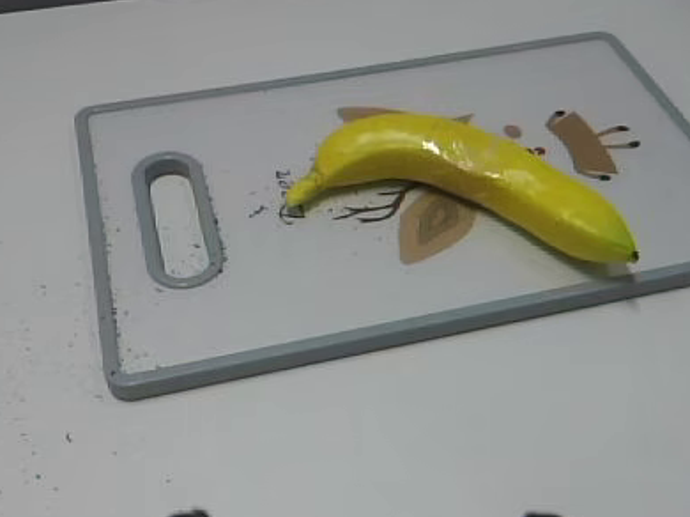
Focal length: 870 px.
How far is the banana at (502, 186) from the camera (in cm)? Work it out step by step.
True size ≈ 15.6 cm
Endpoints: (316, 152), (614, 207)
Apparent size = √((614 − 316)² + (207 − 152)²) = 303 px
Depth = focal length × true size / apparent size = 870 × 15.6 / 303 = 44.8 cm
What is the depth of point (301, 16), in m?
0.601
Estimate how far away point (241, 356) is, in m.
0.402
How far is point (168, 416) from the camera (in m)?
0.391
